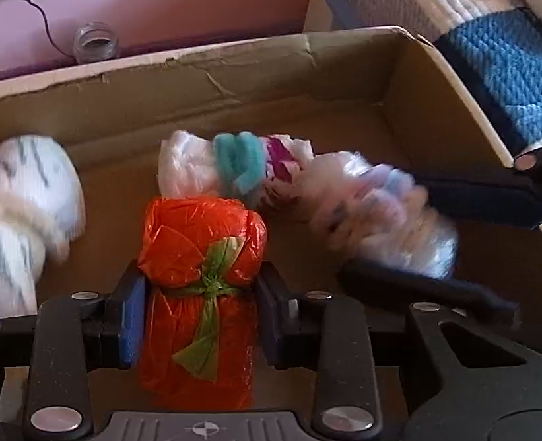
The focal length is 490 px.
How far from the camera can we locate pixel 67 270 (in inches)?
6.51

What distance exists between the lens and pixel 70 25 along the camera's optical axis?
63.0 centimetres

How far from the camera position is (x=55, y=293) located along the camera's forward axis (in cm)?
16.1

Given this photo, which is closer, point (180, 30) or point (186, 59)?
point (186, 59)

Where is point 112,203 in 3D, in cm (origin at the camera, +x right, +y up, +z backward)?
(-5.9, 0.6, -17.9)

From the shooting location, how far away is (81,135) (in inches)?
6.91

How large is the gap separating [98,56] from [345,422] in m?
0.637

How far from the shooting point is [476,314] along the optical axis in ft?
0.361

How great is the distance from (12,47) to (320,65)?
612mm

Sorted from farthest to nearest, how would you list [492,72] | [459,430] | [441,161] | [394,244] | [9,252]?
[492,72] > [441,161] > [394,244] > [9,252] > [459,430]

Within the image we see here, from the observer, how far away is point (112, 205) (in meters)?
0.179

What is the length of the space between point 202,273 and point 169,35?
2.238ft

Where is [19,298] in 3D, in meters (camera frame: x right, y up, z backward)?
(-0.067, -0.023, -0.121)

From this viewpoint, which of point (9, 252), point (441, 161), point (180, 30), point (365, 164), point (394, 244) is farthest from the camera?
point (180, 30)

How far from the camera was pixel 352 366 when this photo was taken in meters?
0.079

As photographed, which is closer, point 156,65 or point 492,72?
point 156,65

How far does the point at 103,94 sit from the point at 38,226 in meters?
0.054

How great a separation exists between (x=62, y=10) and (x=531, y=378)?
70.0 centimetres

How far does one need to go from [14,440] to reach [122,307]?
4.8 centimetres

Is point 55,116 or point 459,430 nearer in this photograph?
point 459,430

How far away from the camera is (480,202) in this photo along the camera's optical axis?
5.77 inches

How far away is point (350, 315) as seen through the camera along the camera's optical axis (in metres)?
0.096

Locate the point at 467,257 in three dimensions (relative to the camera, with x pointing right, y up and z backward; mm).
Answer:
(78, -16, -187)
